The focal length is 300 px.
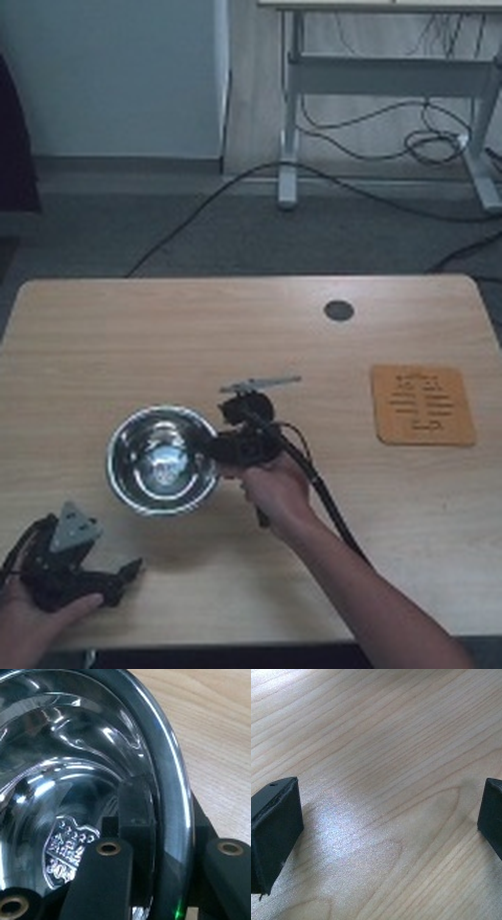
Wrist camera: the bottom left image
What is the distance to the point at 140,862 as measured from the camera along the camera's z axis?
8.0cm

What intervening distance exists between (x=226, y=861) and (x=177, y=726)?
16.0 centimetres

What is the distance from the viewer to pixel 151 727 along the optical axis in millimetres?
89

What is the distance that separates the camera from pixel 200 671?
0.228 meters

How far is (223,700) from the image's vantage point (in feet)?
0.678

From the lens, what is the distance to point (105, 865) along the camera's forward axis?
0.068 meters

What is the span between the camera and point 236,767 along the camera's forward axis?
0.593ft

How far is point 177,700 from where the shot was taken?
22.6 cm

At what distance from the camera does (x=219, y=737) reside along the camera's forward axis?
0.640 feet

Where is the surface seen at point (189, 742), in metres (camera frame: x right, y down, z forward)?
(0.044, -0.035, 0.204)

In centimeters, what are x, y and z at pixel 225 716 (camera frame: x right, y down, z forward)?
(6.7, -5.3, 20.0)

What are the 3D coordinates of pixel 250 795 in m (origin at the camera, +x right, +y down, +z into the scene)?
(0.071, 0.000, 0.170)

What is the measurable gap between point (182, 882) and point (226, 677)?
18.5 cm

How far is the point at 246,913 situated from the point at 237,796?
0.129 metres

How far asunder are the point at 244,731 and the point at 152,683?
0.309ft

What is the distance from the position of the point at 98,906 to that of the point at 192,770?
0.493ft

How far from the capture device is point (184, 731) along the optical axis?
0.210m
